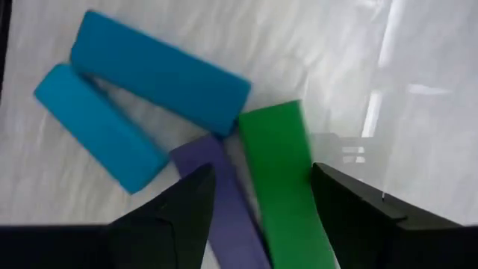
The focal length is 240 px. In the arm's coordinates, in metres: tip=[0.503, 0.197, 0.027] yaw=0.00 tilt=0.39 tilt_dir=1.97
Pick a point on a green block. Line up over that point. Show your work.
Green block: at (280, 168)
Spot straight below the gripper: (262, 175)
Offset right in the image ≈ 0.009 m
Offset up in the image ≈ 0.003 m
Image right, in the arm's axes = (cos(yaw), sin(yaw)) = (cos(0.00), sin(0.00)) = (1.000, 0.000)
Image up, in the arm's axes = (-sin(yaw), cos(yaw)) = (0.000, 1.000)
Move = offset right × image right + offset up × image up = 0.009 × (1.000, 0.000) + 0.003 × (0.000, 1.000) = (0.009, 0.003) m
Goal = tip + move = (0.503, 0.197) + (0.009, 0.003) = (0.512, 0.200) m
Length of the move = √(0.009² + 0.003²) = 0.009 m
Already lined up (within 0.02 m)? 0.009 < 0.02, so yes
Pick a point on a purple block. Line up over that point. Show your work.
Purple block: at (220, 190)
Spot straight below the gripper: (262, 175)
Offset right in the image ≈ -0.020 m
Offset up in the image ≈ -0.008 m
Image right, in the arm's axes = (cos(yaw), sin(yaw)) = (cos(0.00), sin(0.00)) = (1.000, 0.000)
Image up, in the arm's axes = (-sin(yaw), cos(yaw)) = (0.000, 1.000)
Move = offset right × image right + offset up × image up = -0.020 × (1.000, 0.000) + (-0.008) × (0.000, 1.000) = (-0.020, -0.008) m
Goal = tip + move = (0.503, 0.197) + (-0.020, -0.008) = (0.483, 0.189) m
Length of the move = √((-0.020)² + (-0.008)²) = 0.022 m
Already lined up (within 0.02 m)? 0.022 ≥ 0.02, so no
